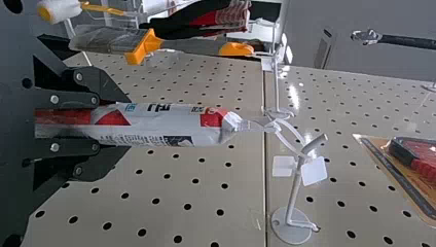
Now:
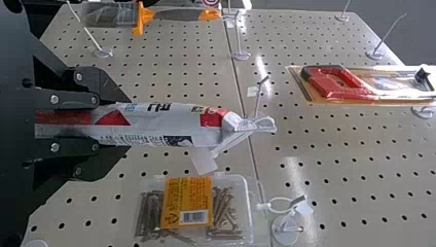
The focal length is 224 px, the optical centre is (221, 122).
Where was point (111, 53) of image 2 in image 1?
hidden
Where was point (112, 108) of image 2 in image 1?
on the gripper
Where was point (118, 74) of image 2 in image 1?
hidden
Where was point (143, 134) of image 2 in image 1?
moved
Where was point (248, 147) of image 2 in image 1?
out of view
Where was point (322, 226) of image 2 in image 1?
out of view
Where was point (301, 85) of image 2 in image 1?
[396, 172]
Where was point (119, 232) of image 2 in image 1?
out of view
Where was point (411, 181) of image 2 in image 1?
out of view
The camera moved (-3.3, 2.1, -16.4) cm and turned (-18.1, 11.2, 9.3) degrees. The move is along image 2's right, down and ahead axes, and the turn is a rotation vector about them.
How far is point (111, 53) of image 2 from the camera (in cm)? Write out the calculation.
In image 1: hidden, so can't triangulate
Estimated depth ~ 45.2 cm
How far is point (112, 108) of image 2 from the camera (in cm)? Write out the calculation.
In image 1: it moves with the camera, so can't triangulate
Estimated depth ~ 11.7 cm
